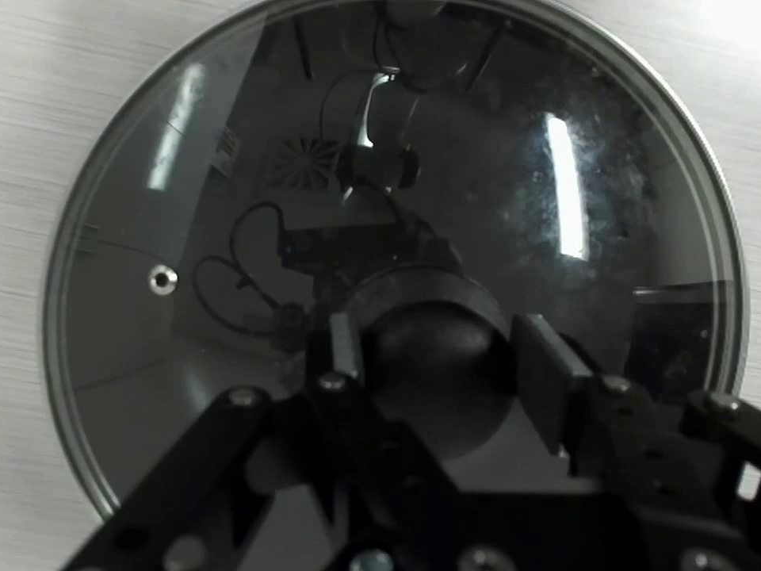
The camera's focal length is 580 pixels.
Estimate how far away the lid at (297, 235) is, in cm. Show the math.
Actual size ≈ 24.1 cm
Edge pixels: (46, 285), (710, 154)
Size in pixels = √((710 − 46)² + (285 − 154)²) = 677 px
Distance from the camera = focal length × actual size / size in pixels = 580 × 24.1 / 677 = 20.6 cm
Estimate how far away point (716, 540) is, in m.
0.077
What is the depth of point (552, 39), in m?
0.204
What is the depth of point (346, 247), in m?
0.216
